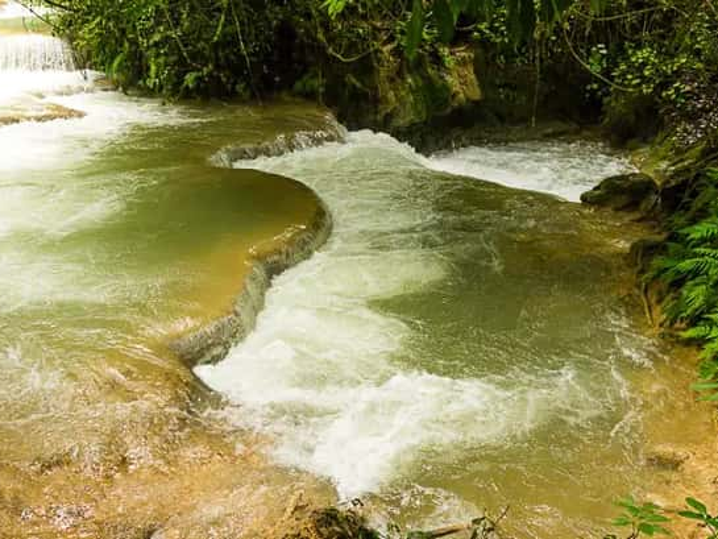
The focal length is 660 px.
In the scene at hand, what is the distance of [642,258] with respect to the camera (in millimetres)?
5265

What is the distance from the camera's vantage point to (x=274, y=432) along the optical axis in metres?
3.53

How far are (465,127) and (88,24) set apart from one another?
18.8ft

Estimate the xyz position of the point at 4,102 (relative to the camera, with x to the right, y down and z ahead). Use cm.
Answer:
(-527, -249, 995)

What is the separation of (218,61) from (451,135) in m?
3.84

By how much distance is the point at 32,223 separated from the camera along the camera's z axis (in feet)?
18.9

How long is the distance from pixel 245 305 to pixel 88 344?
1.07 meters

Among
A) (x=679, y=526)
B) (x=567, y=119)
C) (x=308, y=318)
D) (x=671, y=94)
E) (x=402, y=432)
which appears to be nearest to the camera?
(x=679, y=526)

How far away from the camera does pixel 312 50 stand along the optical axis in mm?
10316

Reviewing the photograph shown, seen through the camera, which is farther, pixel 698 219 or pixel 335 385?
pixel 698 219

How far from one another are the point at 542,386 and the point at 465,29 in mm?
7798

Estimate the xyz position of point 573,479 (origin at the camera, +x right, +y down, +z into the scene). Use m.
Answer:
(1.08, 1.05, 3.29)

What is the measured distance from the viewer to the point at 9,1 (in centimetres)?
1851

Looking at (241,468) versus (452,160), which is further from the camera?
(452,160)

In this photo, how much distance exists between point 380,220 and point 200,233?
6.16 ft

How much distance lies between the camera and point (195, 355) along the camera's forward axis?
4.09 meters

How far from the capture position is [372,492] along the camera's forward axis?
3175 millimetres

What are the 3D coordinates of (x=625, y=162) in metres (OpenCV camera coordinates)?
(3.84, -1.54, 9.44)

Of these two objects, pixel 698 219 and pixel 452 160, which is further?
pixel 452 160

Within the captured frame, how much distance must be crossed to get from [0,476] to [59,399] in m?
0.58

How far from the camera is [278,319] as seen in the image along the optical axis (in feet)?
15.5

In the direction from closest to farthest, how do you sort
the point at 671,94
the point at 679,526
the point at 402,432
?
the point at 679,526, the point at 402,432, the point at 671,94

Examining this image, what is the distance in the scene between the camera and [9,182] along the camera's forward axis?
6779 mm
